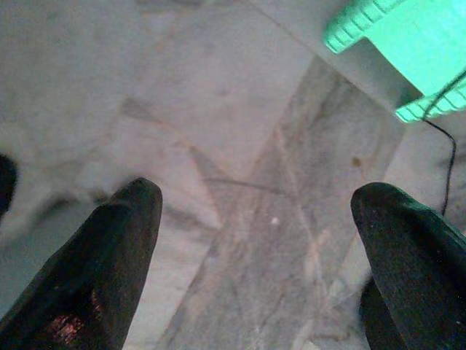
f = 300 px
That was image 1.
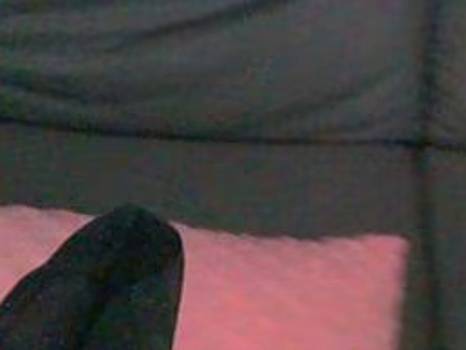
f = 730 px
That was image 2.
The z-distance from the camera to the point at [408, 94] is 0.644 m.
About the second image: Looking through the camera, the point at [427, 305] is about 0.501 m away.
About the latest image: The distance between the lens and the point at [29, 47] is 0.627 m.
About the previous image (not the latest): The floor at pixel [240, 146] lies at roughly 0.667 m from the camera.
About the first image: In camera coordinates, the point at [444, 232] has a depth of 0.065 m.
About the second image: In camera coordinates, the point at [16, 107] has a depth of 0.647 m.
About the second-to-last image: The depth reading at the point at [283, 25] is 0.692 m.
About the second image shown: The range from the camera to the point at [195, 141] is 0.643 m.
